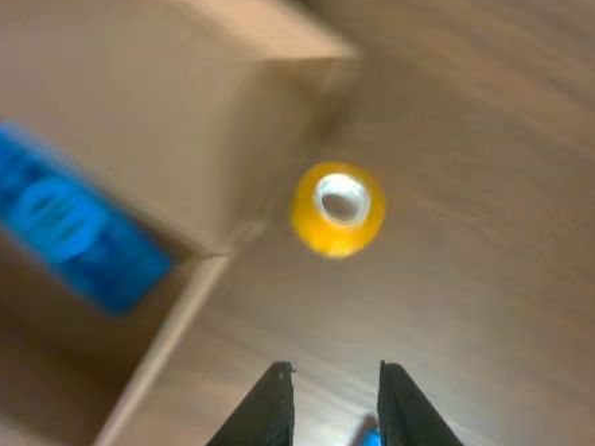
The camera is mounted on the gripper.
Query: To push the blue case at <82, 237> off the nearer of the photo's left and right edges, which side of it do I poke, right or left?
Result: right
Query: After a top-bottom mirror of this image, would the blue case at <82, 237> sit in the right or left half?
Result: left
